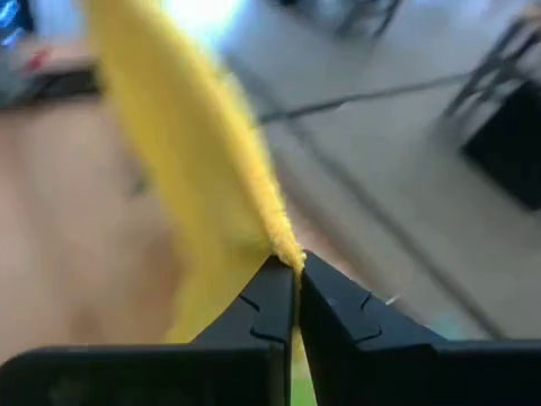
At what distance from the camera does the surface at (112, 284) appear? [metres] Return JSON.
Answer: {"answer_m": 0.427}
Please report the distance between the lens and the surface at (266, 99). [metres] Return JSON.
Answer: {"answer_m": 2.352}
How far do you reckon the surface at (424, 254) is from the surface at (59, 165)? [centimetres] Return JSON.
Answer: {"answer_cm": 178.2}
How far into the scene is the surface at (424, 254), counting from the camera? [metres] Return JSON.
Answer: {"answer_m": 1.885}
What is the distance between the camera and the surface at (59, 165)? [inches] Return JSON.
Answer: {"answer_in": 20.1}
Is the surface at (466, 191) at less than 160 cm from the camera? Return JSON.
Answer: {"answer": false}
